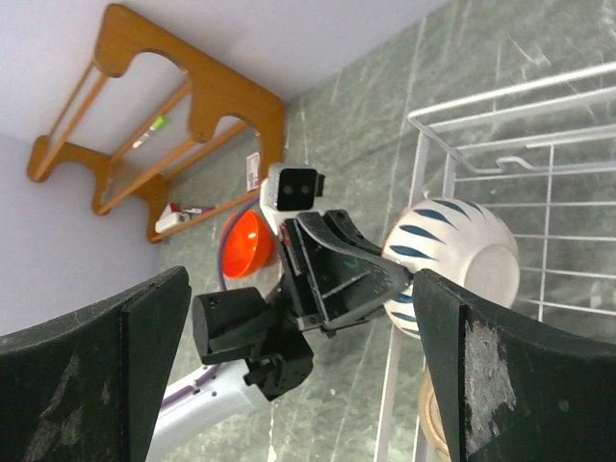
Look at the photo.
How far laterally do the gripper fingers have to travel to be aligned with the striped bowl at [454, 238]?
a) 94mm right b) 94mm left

a)

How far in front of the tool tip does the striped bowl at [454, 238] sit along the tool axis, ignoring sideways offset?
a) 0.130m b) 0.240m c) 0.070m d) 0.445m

c)

